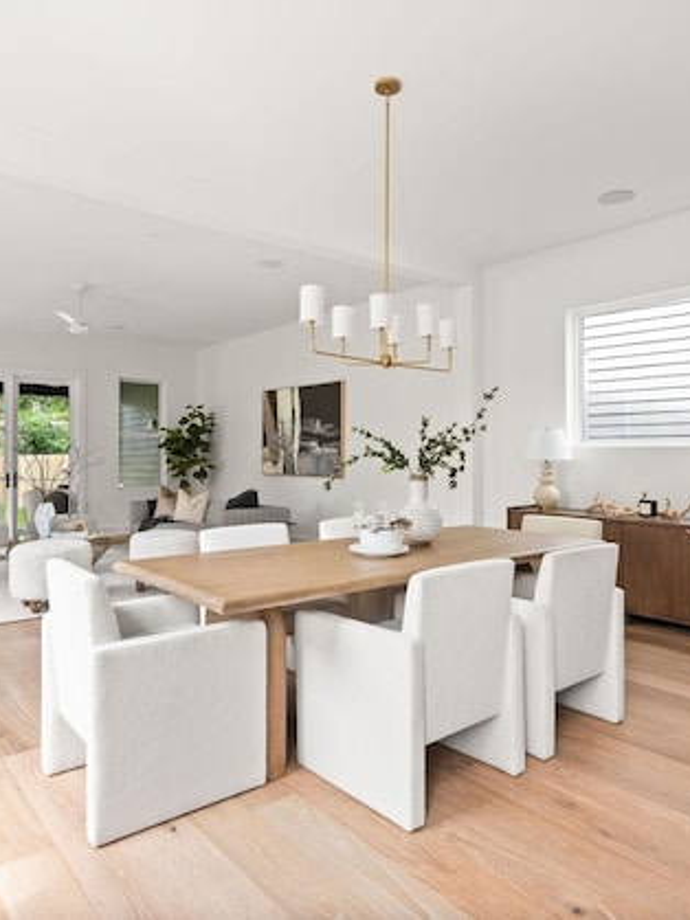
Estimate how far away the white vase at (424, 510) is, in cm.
315.0
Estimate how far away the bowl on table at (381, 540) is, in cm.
278.5
